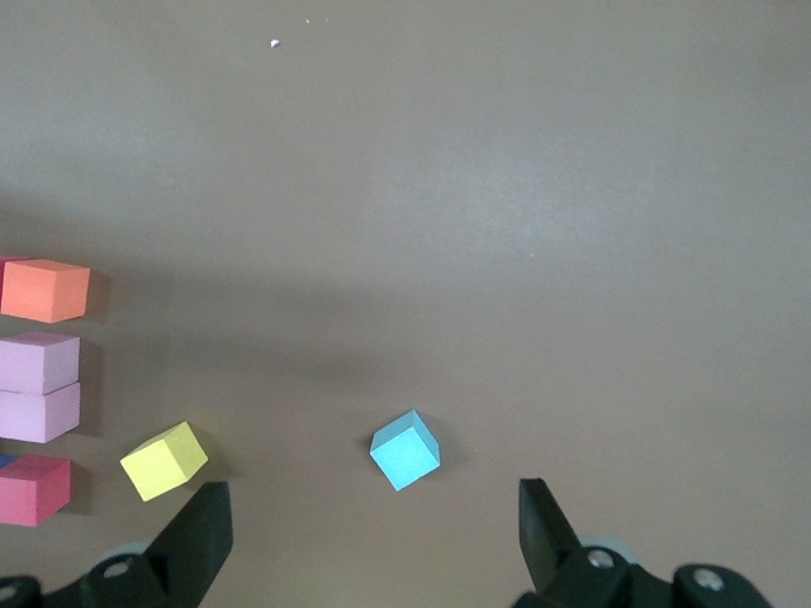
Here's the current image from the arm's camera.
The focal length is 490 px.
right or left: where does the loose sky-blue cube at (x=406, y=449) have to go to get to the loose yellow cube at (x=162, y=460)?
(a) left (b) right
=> a
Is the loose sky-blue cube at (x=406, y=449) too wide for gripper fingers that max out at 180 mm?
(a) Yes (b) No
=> b
